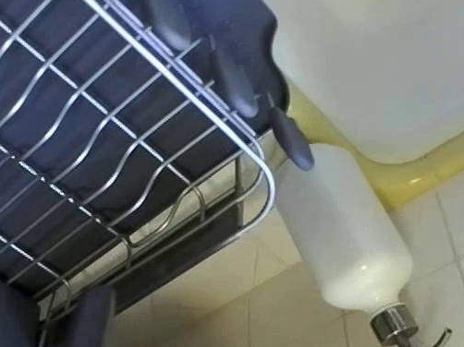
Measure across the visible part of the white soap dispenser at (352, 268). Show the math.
True size: about 7.3 cm
Endpoints: (318, 287), (403, 242)
Apparent size = sqrt((403 - 318)^2 + (287 - 242)^2) = 96 px
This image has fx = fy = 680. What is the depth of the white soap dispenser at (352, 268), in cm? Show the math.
Depth = focal length * true size / apparent size = 680 * 7.3 / 96 = 51.7 cm
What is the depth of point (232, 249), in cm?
67.8
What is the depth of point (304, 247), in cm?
54.0
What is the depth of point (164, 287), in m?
0.724
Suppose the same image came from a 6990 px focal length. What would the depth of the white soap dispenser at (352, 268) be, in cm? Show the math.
Depth = focal length * true size / apparent size = 6990 * 7.3 / 96 = 531.5 cm
